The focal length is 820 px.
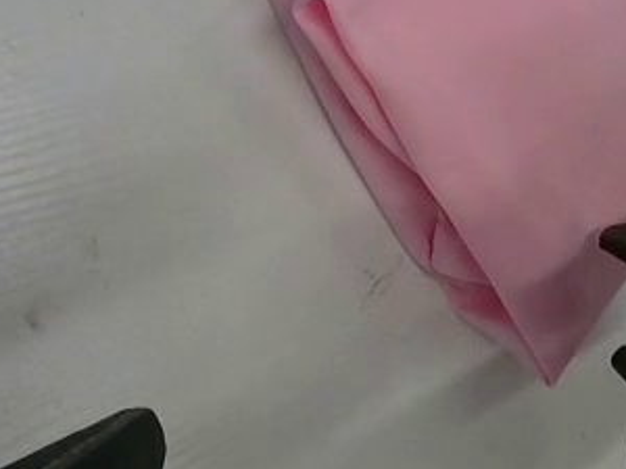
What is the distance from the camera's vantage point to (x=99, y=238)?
0.934 feet

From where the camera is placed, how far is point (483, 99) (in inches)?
12.29

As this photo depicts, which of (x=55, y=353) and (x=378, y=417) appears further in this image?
(x=378, y=417)

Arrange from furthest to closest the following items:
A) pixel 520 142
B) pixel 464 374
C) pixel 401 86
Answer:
pixel 464 374
pixel 520 142
pixel 401 86

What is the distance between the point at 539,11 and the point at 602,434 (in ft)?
0.673

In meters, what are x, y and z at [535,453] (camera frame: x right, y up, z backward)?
(0.105, -0.103, -0.367)

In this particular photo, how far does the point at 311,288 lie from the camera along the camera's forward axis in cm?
31.9

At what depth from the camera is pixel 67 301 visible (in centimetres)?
27.9

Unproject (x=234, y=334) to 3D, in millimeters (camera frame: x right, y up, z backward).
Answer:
(-28, -37, -304)

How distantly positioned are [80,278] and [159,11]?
9.5 centimetres

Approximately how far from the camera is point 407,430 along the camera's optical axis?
1.102 feet

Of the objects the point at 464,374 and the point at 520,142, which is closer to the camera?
the point at 520,142

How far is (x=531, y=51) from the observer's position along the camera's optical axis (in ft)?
1.067

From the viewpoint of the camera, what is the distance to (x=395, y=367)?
33.5cm

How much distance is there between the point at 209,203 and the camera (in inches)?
11.93

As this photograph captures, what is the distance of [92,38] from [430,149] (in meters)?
0.119

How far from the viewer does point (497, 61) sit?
31.7cm

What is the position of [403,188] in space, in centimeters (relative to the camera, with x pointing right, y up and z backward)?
(3.7, 1.8, -32.8)

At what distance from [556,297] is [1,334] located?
206 mm

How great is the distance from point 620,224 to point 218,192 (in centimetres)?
16.2

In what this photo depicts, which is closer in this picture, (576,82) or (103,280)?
(103,280)

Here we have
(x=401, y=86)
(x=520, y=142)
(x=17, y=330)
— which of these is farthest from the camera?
(x=520, y=142)

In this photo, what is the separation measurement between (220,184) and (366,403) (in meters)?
0.104
